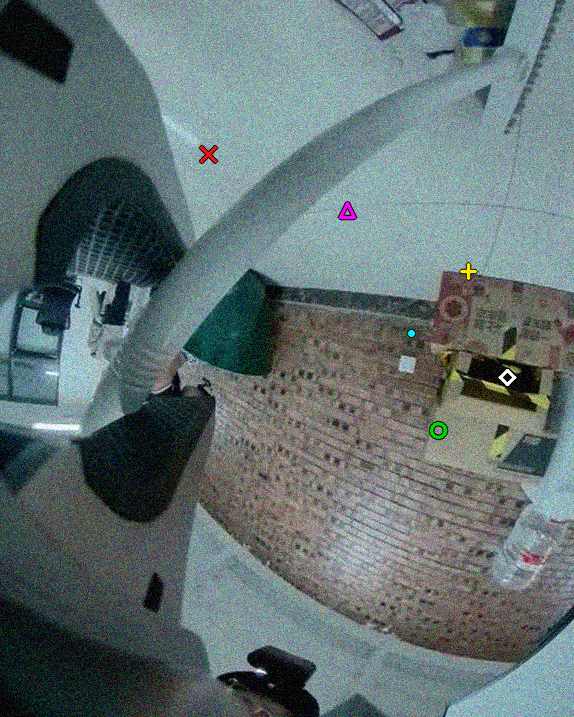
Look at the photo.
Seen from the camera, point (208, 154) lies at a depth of 432 mm.
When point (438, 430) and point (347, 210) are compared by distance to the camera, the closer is point (347, 210).
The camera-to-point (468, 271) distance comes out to 602 mm.
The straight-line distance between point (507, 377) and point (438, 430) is 331 mm.
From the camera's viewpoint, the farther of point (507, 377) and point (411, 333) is point (411, 333).
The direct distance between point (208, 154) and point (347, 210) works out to 428 mm.
